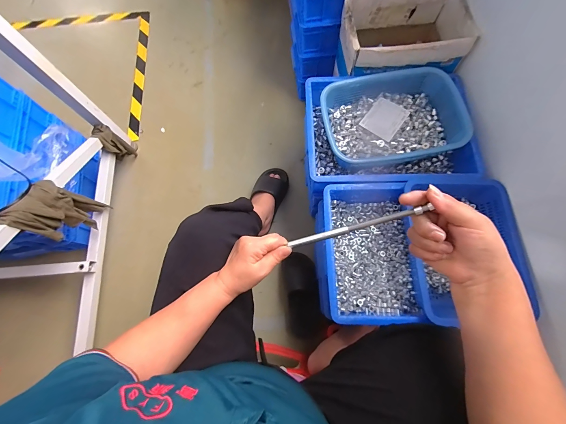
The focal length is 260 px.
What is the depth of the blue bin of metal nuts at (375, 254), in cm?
62.2
